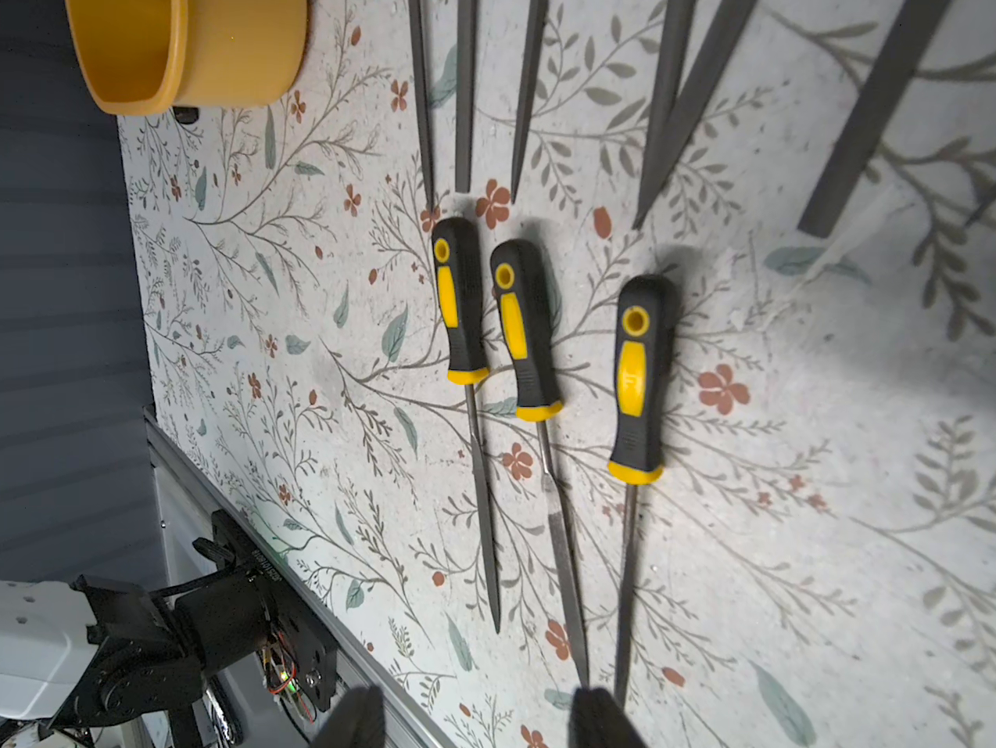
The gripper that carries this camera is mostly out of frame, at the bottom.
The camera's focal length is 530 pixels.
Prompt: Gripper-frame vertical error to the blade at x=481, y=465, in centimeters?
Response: Down: 3 cm

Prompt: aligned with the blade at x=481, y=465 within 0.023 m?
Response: No

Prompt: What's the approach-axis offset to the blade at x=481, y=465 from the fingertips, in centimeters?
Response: 13 cm

